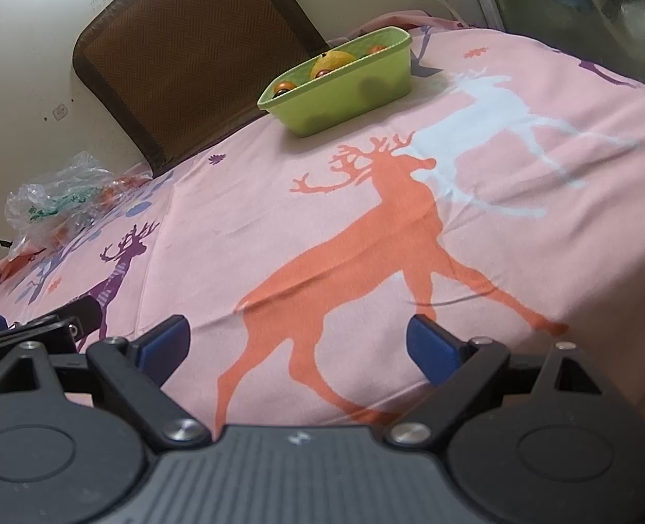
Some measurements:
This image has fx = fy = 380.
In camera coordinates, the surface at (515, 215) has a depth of 191 millimeters.
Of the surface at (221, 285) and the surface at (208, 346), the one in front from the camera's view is the surface at (208, 346).
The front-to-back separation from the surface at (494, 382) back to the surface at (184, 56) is 482 millimeters.
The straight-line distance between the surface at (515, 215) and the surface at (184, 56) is 599 millimeters.
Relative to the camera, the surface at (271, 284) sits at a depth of 240 millimeters.
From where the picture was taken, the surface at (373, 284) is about 206 millimeters away.
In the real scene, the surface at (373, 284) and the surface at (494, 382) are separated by 129 millimeters, point to point.
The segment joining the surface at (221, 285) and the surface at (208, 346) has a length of 51 millimeters.
